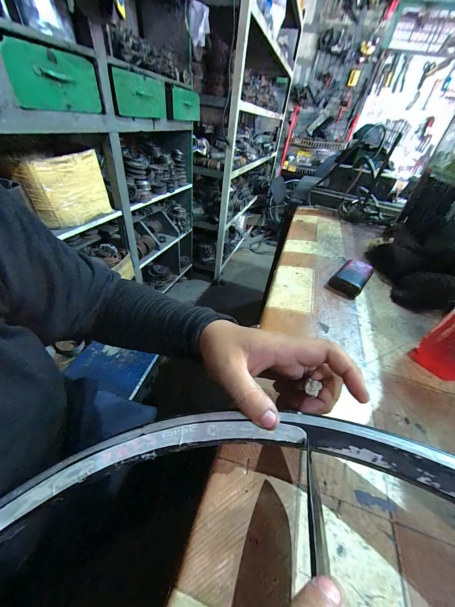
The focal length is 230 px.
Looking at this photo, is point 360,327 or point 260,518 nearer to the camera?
point 260,518

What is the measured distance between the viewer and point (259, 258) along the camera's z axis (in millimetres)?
2241

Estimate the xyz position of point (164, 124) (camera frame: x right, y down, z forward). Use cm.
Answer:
(-27.0, -76.2, 97.6)

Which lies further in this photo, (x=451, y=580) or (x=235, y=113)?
(x=235, y=113)

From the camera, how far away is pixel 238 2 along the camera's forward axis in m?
1.021

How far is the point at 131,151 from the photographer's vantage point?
3.646ft

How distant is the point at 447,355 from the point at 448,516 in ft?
0.472

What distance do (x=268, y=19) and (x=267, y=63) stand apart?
886 millimetres

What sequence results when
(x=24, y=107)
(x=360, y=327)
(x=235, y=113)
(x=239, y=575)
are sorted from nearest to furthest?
(x=239, y=575)
(x=360, y=327)
(x=24, y=107)
(x=235, y=113)

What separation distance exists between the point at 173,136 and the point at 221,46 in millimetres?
461

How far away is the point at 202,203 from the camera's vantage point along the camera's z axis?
4.971 ft

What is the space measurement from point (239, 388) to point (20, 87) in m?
0.791

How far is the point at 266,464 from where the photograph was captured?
6.75 inches

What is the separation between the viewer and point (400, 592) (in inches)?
5.07

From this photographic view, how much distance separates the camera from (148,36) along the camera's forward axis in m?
1.040

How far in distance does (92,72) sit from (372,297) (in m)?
0.937

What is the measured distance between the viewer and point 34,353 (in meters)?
0.210

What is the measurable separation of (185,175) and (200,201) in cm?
18.9

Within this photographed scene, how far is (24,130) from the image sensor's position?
523mm

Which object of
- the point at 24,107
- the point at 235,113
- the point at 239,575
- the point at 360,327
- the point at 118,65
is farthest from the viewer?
the point at 235,113

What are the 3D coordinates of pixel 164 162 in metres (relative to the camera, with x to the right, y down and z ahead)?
(-0.336, -0.759, 1.234)

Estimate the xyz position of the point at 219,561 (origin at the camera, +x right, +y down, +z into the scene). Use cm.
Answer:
(-0.5, 15.0, 13.4)

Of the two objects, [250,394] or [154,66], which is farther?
[154,66]
